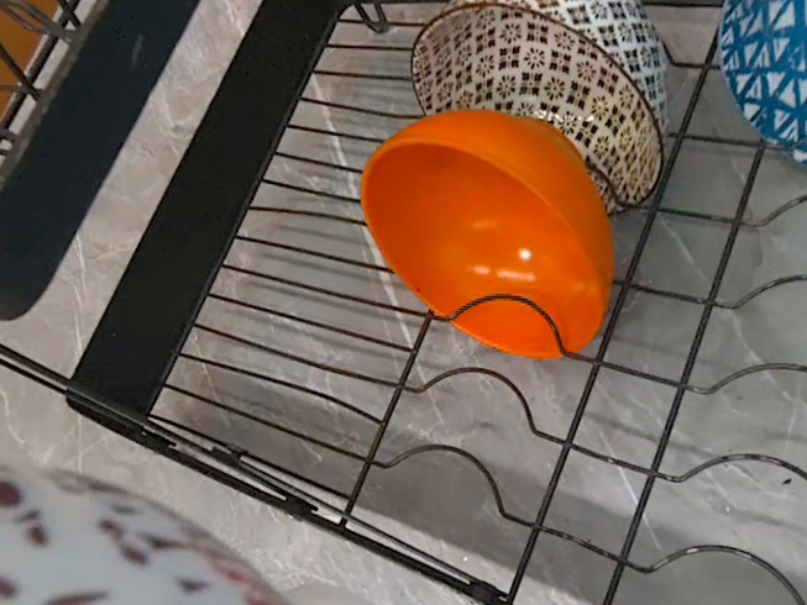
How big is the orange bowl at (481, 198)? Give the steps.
Actual span ≈ 11.4 cm
Opposite edges: (436, 116), (556, 356)
Apparent span = √((556 − 436)² + (356 − 116)²) = 268 px
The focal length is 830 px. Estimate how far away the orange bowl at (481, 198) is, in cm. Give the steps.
Distance = focal length × actual span / apparent span = 830 × 11.4 / 268 = 35.3 cm
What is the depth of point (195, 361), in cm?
48.4
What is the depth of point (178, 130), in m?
0.574
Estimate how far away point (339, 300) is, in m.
0.454
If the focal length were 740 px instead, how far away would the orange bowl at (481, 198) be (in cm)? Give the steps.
Distance = focal length × actual span / apparent span = 740 × 11.4 / 268 = 31.5 cm
